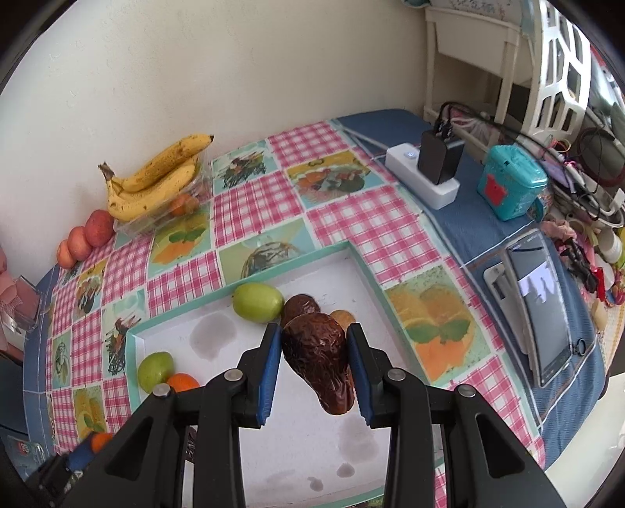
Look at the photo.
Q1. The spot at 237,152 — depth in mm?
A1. 413 millimeters.

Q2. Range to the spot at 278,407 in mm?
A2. 192 millimeters.

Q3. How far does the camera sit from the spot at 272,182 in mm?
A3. 349 millimeters.

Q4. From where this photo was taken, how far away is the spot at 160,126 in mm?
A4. 327 millimeters.

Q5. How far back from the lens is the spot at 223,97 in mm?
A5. 335 millimeters.

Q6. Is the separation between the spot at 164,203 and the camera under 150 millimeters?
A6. No.

